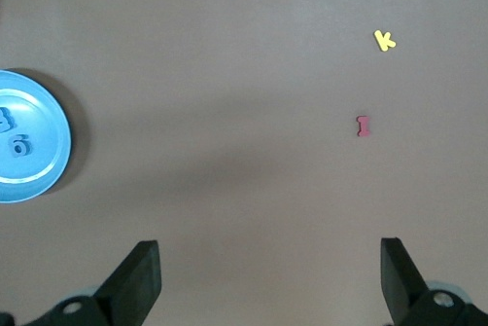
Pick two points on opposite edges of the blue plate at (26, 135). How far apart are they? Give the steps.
Physical span ≈ 18.4 cm
Edge pixels: (26, 77), (26, 199)
Span in pixels = 199 - 77 = 122 px
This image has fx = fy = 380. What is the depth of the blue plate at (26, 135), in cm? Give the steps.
Depth = focal length × physical span / span in pixels = 380 × 18.4 / 122 = 57.3 cm
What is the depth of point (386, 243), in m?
0.139
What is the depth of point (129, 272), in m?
0.122
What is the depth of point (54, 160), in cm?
56.5
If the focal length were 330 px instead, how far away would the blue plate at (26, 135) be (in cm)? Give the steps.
Depth = focal length × physical span / span in pixels = 330 × 18.4 / 122 = 49.8 cm
